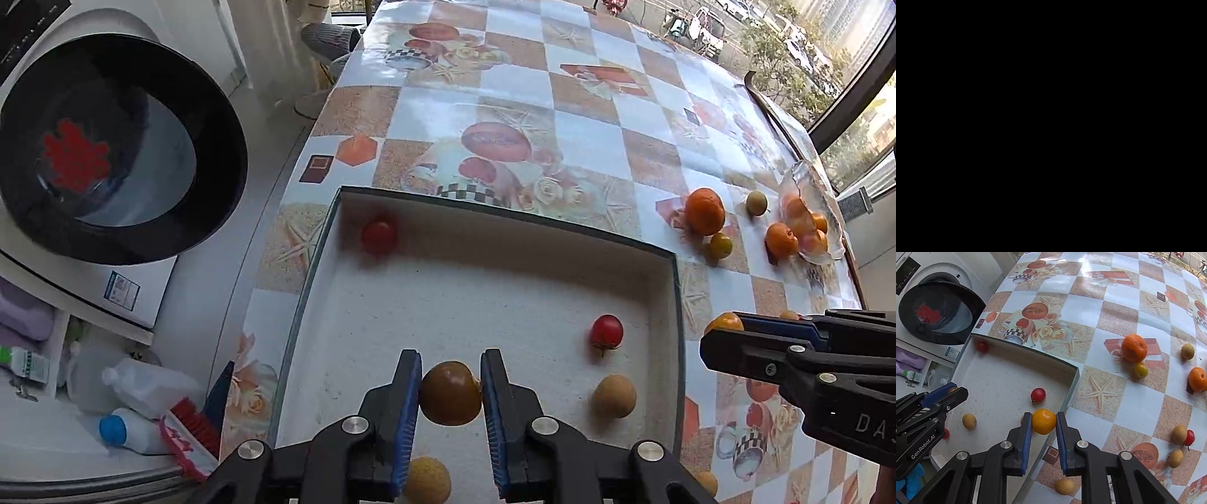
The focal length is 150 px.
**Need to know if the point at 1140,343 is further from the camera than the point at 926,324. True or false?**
False

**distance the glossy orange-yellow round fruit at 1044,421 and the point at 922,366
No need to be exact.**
101 centimeters

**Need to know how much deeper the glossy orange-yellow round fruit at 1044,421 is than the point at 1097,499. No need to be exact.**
7 centimeters

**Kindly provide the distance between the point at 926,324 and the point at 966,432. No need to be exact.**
72 centimeters

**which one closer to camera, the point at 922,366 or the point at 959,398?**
The point at 959,398

